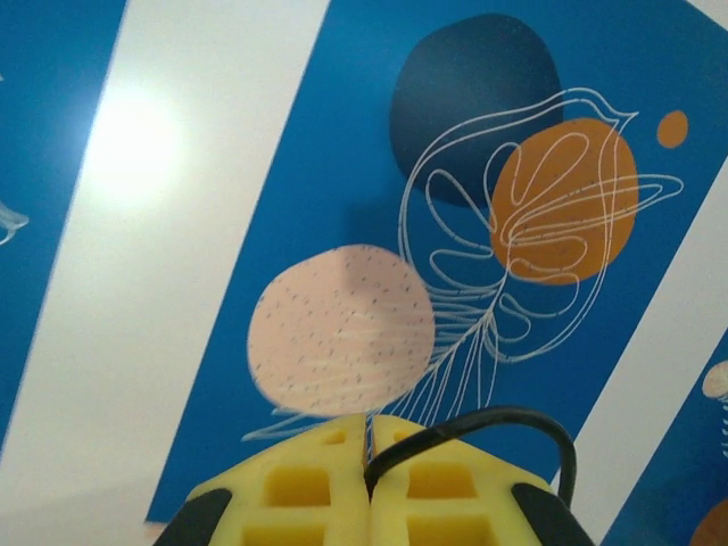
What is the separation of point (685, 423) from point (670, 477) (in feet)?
0.259

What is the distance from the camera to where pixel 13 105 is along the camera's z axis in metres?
0.296

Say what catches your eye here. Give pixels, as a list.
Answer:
- dark cable (490, 413)

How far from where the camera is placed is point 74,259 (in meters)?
0.331

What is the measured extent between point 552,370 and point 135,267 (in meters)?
0.410

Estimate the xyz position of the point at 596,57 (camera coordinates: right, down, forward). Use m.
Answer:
(0.203, -0.188, 0.388)

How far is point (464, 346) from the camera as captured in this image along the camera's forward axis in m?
0.436

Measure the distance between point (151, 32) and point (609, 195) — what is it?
41.2 cm

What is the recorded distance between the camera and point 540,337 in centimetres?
45.5

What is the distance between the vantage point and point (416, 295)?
0.408 m

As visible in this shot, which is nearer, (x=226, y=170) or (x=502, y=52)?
(x=226, y=170)

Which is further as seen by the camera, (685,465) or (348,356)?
(685,465)

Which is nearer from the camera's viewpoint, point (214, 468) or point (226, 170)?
point (226, 170)

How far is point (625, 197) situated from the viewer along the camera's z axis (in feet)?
1.423

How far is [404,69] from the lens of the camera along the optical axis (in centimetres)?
35.2

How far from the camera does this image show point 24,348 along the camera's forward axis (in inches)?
13.39

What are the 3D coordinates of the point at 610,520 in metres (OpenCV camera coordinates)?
(0.311, 0.314, 0.561)

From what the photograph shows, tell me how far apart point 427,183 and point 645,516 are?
0.538 metres
